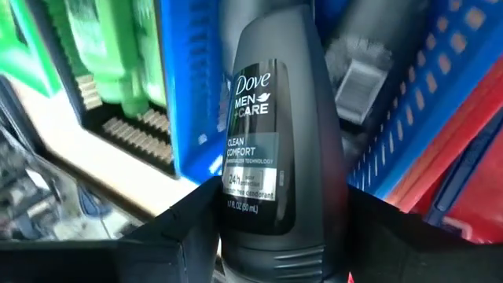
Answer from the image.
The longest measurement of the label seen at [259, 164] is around 2 inches.
